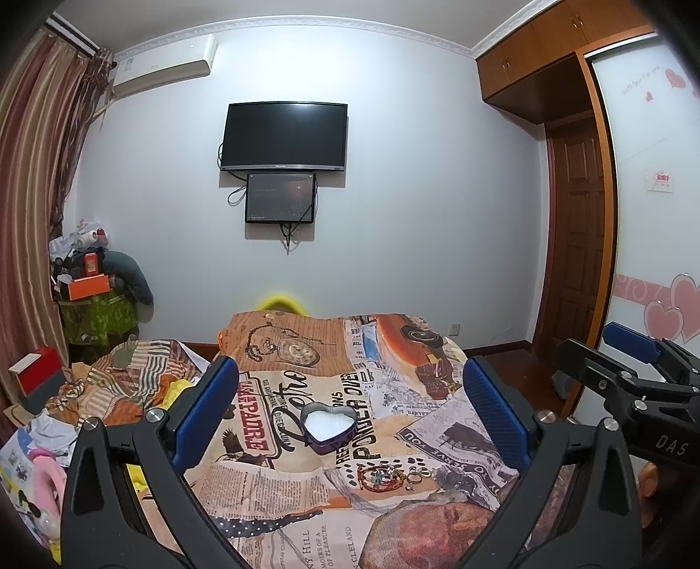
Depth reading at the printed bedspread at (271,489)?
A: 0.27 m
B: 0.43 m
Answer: A
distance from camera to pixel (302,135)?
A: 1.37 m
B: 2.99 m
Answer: A
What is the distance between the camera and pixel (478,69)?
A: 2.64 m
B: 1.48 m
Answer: B
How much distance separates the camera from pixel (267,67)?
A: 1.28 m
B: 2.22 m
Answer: A
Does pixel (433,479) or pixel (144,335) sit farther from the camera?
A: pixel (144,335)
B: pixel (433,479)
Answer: A
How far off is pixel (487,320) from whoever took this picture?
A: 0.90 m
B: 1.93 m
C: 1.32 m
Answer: B
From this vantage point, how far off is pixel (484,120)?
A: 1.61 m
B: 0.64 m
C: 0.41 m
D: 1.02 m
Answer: A
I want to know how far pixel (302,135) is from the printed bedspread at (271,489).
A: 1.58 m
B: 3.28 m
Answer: A
